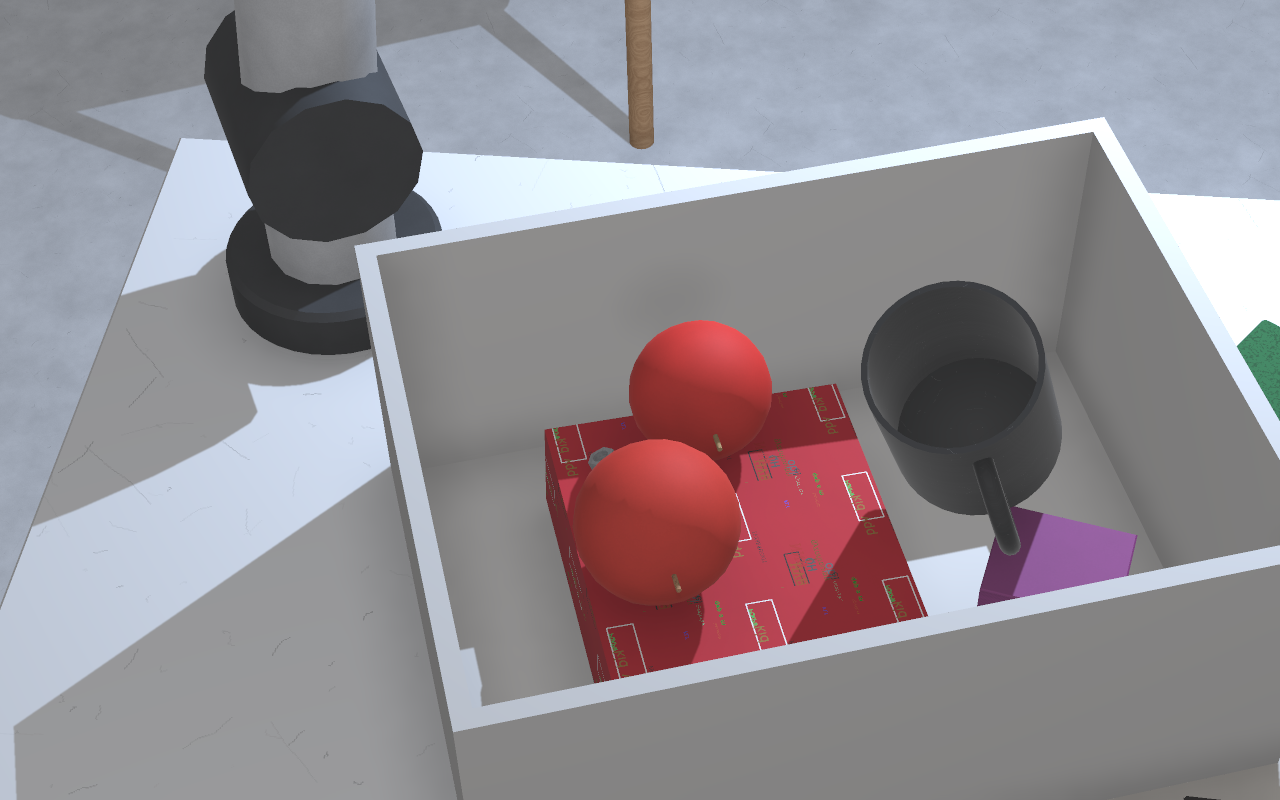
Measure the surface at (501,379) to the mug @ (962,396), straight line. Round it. about 25 cm
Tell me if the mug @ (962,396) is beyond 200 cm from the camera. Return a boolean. false
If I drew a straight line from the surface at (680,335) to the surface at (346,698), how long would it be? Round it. about 25 cm
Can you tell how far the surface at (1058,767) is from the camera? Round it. about 103 cm
